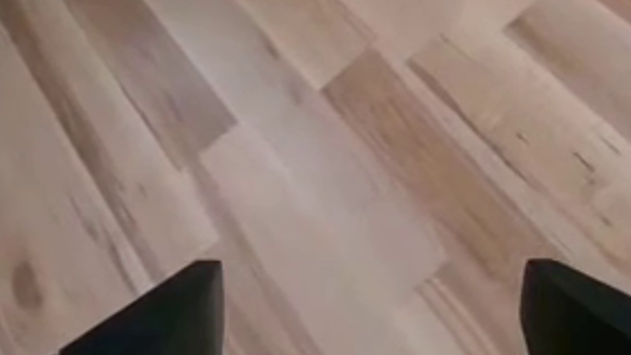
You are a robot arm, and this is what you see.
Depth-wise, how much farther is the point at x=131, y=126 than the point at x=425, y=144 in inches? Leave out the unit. 2.7
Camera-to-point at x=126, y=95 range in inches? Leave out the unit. 17.3
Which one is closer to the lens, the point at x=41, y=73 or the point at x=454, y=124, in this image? point at x=454, y=124
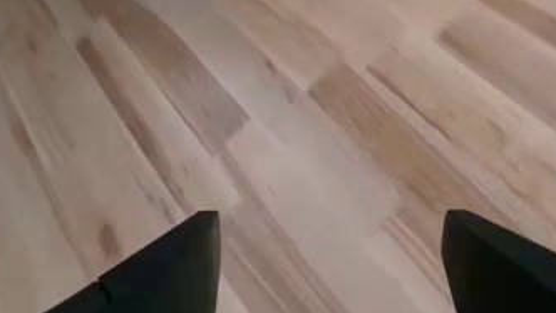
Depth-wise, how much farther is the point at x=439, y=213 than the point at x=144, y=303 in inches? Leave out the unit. 10.6
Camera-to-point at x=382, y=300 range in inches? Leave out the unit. 13.2
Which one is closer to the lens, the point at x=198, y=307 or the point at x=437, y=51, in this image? point at x=198, y=307
